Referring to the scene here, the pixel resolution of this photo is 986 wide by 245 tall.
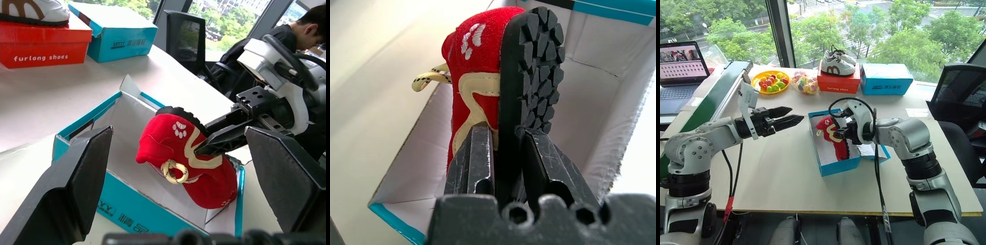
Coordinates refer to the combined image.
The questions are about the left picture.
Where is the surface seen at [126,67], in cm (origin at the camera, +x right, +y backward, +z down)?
(-9.2, -51.6, -14.5)

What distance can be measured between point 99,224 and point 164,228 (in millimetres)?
77

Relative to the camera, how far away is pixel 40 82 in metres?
0.350

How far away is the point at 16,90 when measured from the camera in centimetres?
31.7

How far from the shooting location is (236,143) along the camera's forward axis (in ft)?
0.641

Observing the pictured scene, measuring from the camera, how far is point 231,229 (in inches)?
8.19

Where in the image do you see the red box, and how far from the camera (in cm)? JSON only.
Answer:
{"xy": [43, 47], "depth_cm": 35.5}

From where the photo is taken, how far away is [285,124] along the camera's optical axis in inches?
7.75

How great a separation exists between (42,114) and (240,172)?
11.74 inches

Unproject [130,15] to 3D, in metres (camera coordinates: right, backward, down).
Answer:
(-0.092, -0.575, -0.315)

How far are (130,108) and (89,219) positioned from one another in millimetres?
218

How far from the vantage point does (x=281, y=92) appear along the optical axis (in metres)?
0.190

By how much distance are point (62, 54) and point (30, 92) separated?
0.110m

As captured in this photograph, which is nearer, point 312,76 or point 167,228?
point 312,76

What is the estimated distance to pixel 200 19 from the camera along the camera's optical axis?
1012mm

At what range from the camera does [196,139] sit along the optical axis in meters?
0.199

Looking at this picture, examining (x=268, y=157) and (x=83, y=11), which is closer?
(x=268, y=157)

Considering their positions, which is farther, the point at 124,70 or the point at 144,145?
the point at 124,70
